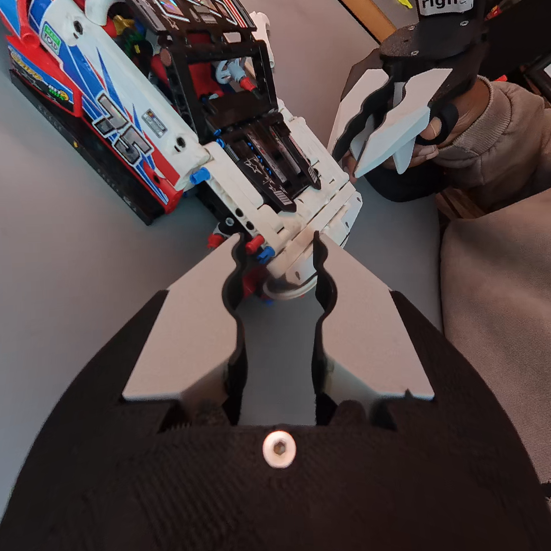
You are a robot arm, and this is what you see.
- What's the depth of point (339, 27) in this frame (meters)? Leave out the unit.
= 0.42
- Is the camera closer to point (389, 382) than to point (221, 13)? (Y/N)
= Y
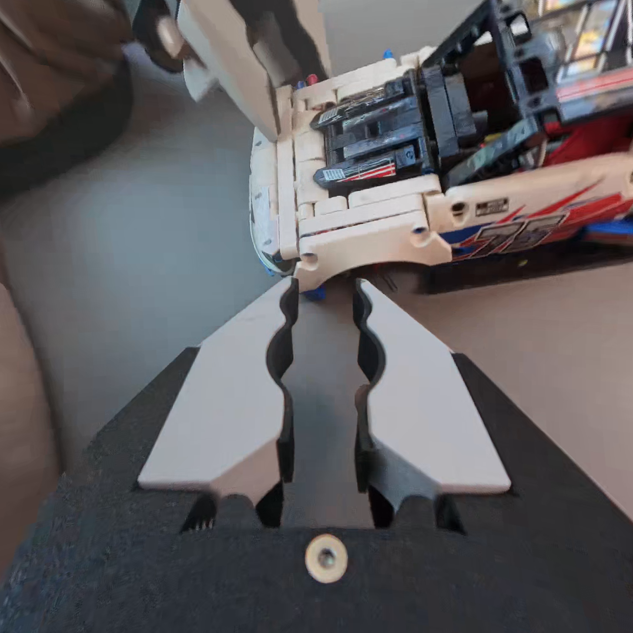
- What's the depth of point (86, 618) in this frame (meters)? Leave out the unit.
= 0.05
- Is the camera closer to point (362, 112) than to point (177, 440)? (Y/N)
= N
